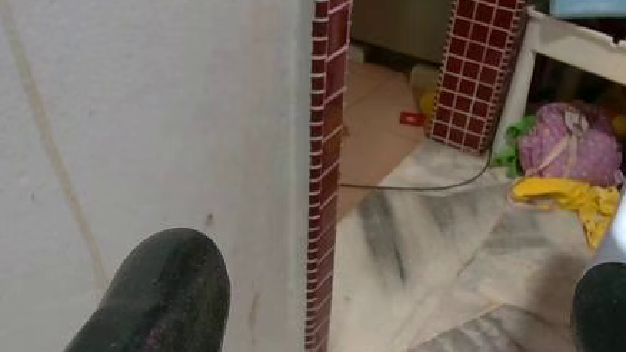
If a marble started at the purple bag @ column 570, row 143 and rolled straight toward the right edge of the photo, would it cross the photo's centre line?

no

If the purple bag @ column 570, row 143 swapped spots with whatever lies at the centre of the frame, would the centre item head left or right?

right

